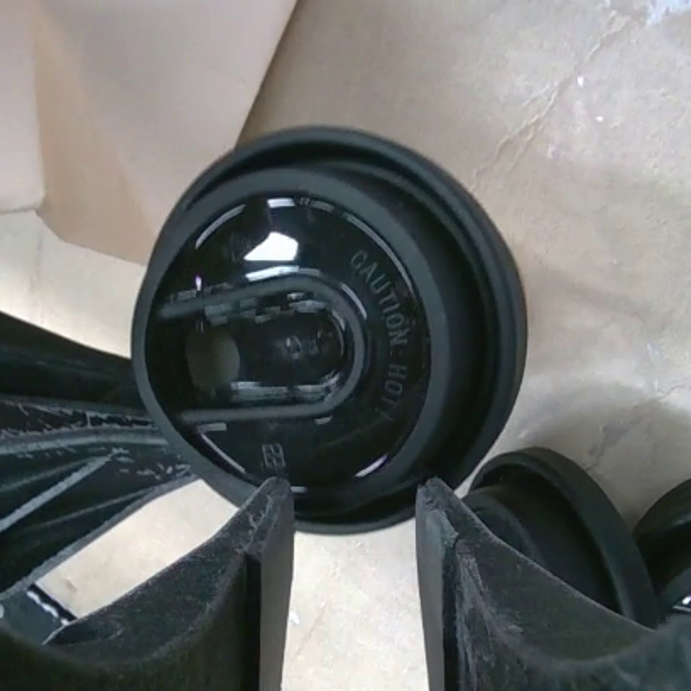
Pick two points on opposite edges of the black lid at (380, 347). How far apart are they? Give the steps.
True span ~ 8.2 cm
Edge pixels: (150, 259), (514, 399)
Span in the image = sqrt((514 - 150)**2 + (399 - 259)**2) = 390 px
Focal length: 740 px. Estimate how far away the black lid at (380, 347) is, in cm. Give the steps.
Distance from the camera = focal length * true span / span in the image = 740 * 8.2 / 390 = 15.6 cm
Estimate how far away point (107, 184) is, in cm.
25.4
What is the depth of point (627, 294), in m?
0.214
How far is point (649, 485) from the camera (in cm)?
22.4
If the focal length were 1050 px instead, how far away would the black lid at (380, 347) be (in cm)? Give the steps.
Distance from the camera = focal length * true span / span in the image = 1050 * 8.2 / 390 = 22.1 cm
